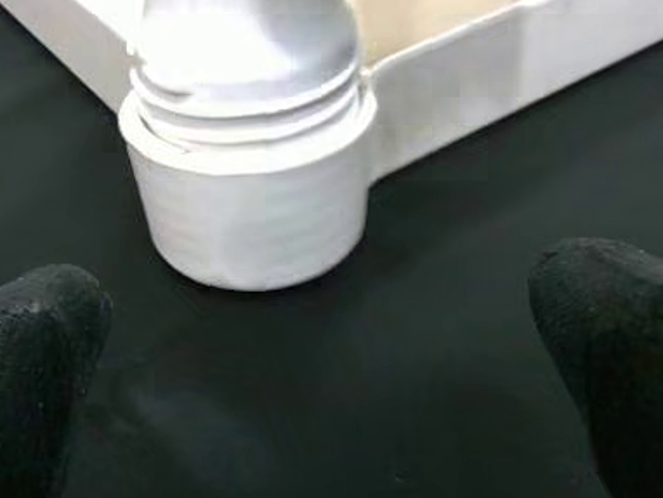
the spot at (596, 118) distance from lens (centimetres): 23.3
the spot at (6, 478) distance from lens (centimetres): 6.6
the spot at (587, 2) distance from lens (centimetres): 21.8
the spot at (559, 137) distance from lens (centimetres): 22.4
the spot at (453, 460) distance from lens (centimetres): 13.9
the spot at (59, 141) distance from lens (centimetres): 22.3
